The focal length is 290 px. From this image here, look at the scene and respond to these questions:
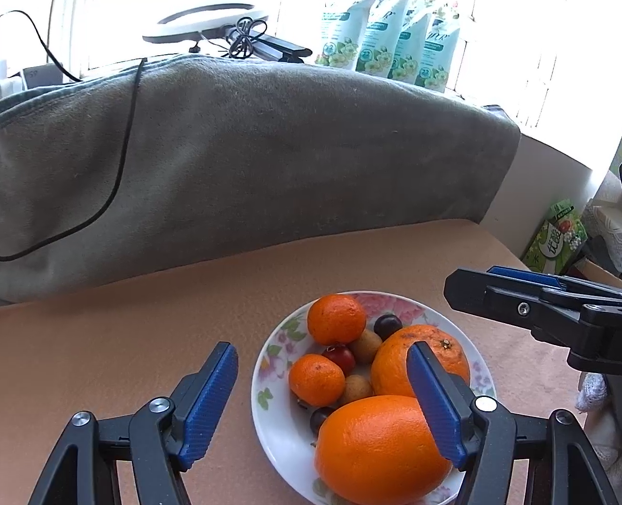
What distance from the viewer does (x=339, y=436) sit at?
0.12 metres

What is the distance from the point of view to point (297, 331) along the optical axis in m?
0.21

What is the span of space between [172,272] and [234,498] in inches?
8.10

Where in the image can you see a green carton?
[558,243]

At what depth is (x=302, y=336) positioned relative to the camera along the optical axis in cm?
21.2

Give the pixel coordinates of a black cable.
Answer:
[120, 167]

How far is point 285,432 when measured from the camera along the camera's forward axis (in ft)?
0.51

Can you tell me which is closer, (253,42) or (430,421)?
(430,421)

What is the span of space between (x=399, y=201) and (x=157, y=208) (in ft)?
0.87

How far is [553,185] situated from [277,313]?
70.6 cm

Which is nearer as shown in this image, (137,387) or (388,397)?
(388,397)

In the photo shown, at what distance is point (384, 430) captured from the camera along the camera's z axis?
0.11 metres

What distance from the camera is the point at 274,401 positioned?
0.17 meters

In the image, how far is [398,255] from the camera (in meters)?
0.33

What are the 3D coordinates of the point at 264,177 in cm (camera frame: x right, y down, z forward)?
(-3.8, -6.2, 23.5)

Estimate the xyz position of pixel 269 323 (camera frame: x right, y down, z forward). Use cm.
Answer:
(-3.6, 6.0, 24.1)

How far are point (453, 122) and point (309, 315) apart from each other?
27.4 cm

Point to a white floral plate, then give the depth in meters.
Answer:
(276, 434), 0.149 meters

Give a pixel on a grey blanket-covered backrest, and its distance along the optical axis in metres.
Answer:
(232,167), 0.215 metres

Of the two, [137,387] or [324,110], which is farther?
[324,110]

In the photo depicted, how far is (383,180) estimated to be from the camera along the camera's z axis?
1.000 ft
